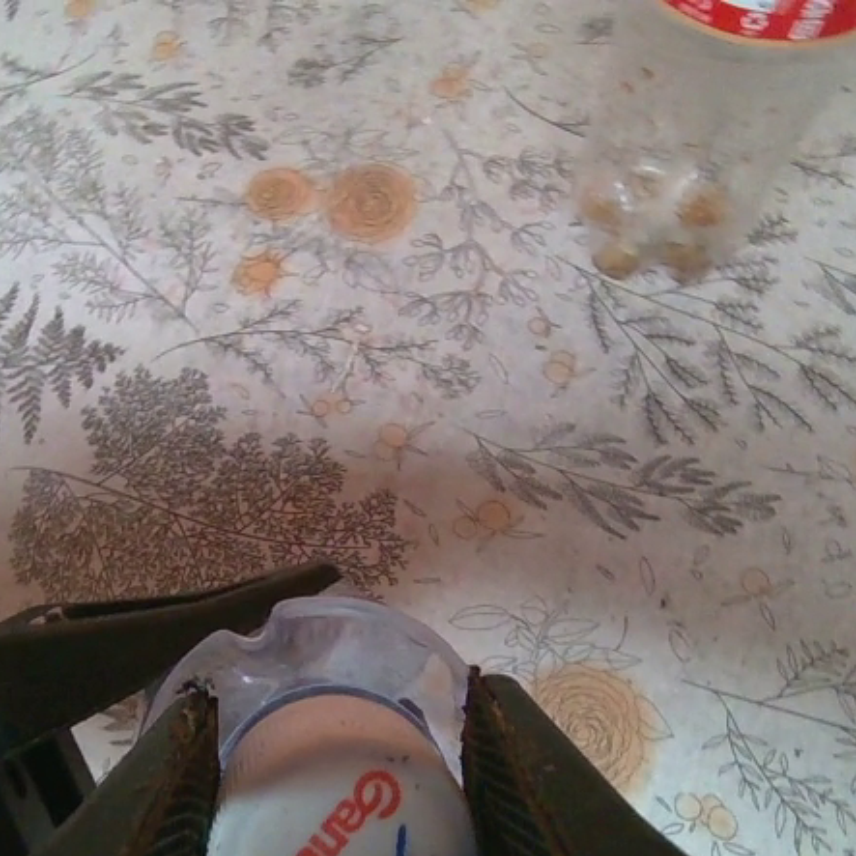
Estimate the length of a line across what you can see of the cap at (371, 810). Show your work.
True span: about 2.7 cm
Opposite edges: (217, 810), (466, 810)
Span in the image = 466 - 217 = 249 px
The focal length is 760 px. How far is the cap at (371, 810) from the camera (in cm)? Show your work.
Depth = focal length * true span / span in the image = 760 * 2.7 / 249 = 8.2 cm
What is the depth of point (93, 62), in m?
0.362
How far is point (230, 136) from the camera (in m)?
0.337
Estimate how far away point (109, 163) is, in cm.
34.2
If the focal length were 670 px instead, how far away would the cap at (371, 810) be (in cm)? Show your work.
Depth = focal length * true span / span in the image = 670 * 2.7 / 249 = 7.3 cm
